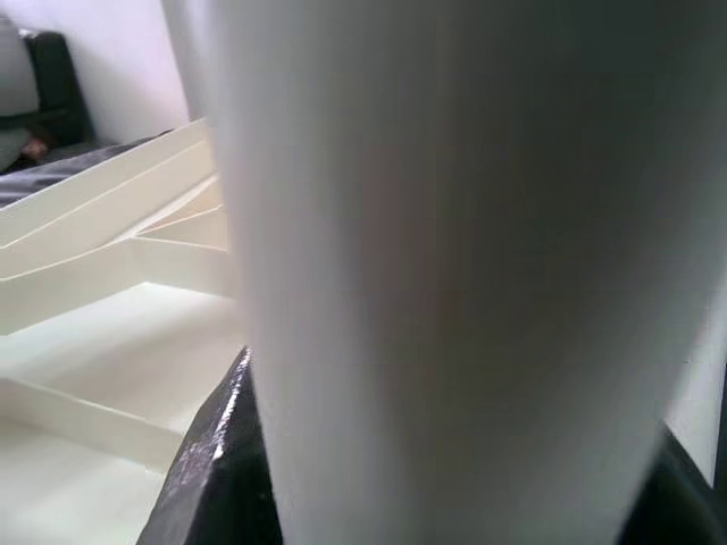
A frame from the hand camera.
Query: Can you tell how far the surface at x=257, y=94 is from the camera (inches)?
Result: 1.9 inches.
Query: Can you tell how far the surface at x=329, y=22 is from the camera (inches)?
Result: 1.7 inches.
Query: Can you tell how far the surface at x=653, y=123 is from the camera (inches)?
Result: 1.8 inches.
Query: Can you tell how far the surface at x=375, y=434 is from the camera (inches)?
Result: 2.2 inches.
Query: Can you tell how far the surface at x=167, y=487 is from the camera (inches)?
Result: 2.4 inches.
